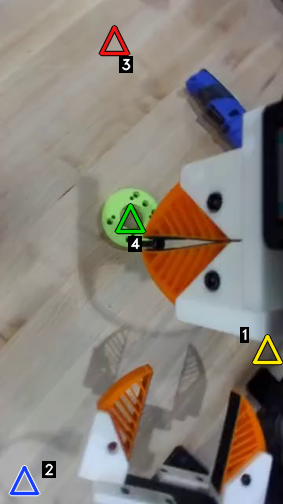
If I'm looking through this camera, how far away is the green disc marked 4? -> Approximately 444 millimetres.
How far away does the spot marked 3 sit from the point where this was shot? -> Approximately 473 millimetres.
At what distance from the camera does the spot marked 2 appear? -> Approximately 388 millimetres.
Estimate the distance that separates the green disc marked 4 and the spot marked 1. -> Approximately 305 millimetres.
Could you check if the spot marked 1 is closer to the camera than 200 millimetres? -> Nope.
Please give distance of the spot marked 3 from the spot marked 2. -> Approximately 671 millimetres.
